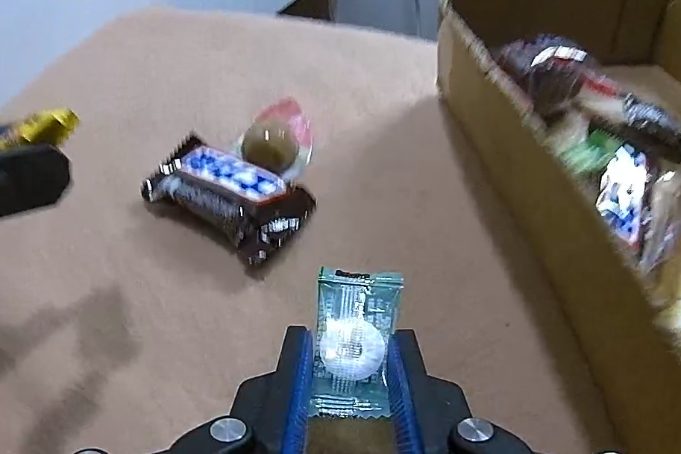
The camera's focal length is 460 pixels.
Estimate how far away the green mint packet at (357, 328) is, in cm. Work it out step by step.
True size ≈ 4.2 cm
Edge pixels: (351, 416), (361, 273)
Size in the image = √((361 - 351)² + (416 - 273)²) = 143 px
Distance = focal length × true size / size in the image = 460 × 4.2 / 143 = 13.5 cm
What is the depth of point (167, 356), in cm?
15.9
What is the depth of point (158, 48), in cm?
31.0
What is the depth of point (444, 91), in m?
0.22
